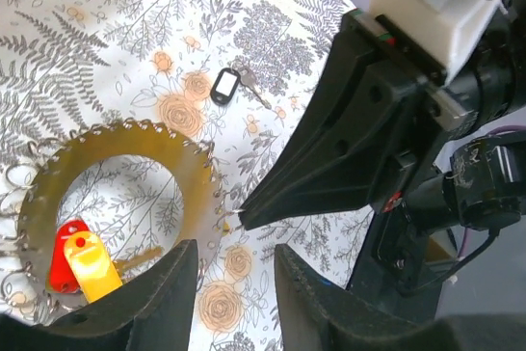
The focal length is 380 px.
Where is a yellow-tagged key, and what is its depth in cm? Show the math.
Location: (92, 267)
Edge pixels: (73, 272), (108, 255)
Apparent span = √((108 − 73)² + (272 − 255)²) = 39 px
Actual span ≈ 2.2 cm
Distance from the camera = focal length × actual span ÷ apparent span = 380 × 2.2 ÷ 39 = 21.4 cm
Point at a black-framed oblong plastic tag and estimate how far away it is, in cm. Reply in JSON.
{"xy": [227, 82], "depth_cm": 38.1}
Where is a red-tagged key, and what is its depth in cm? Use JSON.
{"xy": [63, 282], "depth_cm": 22.9}
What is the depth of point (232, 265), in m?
0.326
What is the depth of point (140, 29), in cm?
34.9
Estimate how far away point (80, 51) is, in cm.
31.2
